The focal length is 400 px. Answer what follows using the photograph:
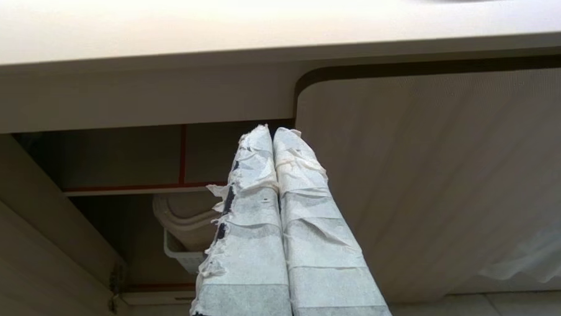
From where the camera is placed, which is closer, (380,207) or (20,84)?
(20,84)

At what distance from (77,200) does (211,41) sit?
0.755m

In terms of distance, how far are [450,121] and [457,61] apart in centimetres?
7.4

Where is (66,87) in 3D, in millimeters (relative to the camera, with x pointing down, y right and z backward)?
(-63, -188, -340)

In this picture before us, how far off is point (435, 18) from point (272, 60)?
0.440ft

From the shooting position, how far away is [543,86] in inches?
14.83

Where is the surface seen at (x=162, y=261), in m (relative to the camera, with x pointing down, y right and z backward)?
(0.276, -0.315, -1.045)

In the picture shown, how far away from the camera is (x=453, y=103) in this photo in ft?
1.262

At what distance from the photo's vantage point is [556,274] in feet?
2.991

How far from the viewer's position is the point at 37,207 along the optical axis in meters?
0.597

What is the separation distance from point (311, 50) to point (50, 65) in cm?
20.5

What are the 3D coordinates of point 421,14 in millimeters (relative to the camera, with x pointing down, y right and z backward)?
(-115, 112, -341)

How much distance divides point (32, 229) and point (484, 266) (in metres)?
0.832

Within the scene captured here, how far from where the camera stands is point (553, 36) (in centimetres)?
33.0

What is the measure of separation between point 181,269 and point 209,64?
2.728ft

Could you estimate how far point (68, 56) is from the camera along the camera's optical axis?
11.99 inches

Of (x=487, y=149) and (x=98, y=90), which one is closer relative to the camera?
(x=98, y=90)

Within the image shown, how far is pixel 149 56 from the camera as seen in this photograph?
1.015 ft

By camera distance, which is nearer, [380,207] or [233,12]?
[233,12]

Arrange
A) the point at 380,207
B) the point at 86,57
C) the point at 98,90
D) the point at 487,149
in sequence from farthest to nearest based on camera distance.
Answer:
the point at 380,207
the point at 487,149
the point at 98,90
the point at 86,57

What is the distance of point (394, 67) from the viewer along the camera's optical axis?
34.5cm

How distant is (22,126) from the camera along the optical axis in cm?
38.4

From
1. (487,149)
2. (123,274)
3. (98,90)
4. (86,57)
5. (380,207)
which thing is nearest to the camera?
(86,57)
